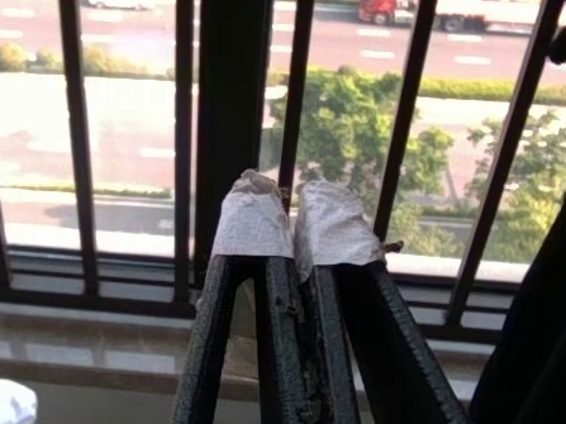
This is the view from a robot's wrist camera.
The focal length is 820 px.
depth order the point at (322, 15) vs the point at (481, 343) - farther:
the point at (481, 343)
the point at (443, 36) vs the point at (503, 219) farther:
the point at (503, 219)
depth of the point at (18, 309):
120.7 centimeters
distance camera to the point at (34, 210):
114.5 centimeters
